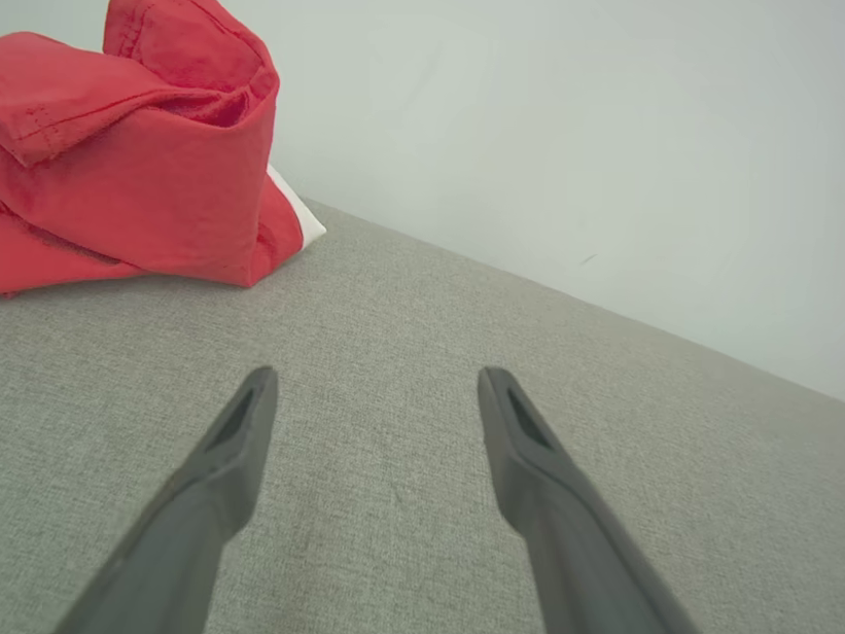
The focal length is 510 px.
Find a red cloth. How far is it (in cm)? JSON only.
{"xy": [80, 171], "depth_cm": 21.8}
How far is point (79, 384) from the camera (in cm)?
21.1
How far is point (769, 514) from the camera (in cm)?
29.2
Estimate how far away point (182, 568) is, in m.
0.065
